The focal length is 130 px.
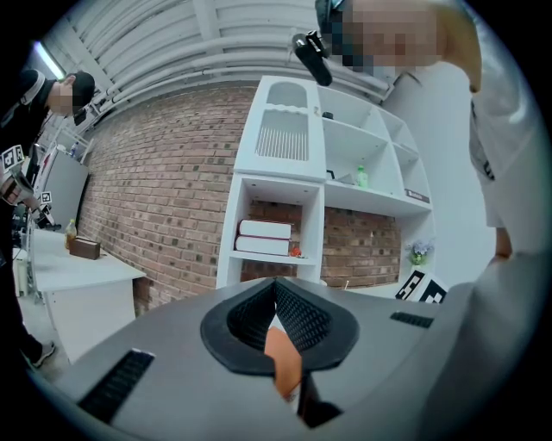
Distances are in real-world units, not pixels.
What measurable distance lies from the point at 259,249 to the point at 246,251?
4.1 centimetres

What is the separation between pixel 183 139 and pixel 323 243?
47.26 inches

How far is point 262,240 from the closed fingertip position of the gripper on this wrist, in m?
0.296

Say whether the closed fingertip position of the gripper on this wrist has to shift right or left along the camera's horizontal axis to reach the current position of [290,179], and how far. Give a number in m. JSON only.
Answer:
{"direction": "right", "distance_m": 0.046}

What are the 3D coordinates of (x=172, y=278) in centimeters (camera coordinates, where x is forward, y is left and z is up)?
(59.5, 58.9, -37.5)

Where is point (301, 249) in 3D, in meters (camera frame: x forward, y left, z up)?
(0.554, -0.124, -0.154)

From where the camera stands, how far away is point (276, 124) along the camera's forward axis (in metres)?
0.442

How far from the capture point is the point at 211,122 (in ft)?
2.661

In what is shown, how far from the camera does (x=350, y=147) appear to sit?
1.978ft

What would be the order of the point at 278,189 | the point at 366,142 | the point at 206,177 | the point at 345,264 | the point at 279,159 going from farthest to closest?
the point at 206,177
the point at 345,264
the point at 366,142
the point at 278,189
the point at 279,159

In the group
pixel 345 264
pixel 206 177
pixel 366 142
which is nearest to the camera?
pixel 366 142

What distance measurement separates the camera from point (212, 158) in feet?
2.457

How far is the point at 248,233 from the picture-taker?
405 mm

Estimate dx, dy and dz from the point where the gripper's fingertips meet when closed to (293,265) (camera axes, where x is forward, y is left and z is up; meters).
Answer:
(0.536, -0.098, -0.215)

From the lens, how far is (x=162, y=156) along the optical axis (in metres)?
0.744

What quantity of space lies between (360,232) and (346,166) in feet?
1.329

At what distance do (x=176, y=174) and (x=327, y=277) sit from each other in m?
1.120

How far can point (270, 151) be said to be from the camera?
1.360 ft

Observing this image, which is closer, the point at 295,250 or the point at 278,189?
the point at 295,250

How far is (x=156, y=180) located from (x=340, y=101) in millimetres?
1302

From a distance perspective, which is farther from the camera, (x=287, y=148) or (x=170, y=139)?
(x=170, y=139)

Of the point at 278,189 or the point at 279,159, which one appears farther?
the point at 278,189

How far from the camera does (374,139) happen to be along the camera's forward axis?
50.3 centimetres

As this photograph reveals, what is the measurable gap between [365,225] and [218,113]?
4.399 feet

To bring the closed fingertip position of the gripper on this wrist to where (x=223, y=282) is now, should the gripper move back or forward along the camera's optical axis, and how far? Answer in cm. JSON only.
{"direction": "forward", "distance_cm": 22.5}

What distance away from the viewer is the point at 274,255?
0.392m

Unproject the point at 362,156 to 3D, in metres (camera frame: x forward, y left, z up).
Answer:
(0.641, -0.528, 0.345)
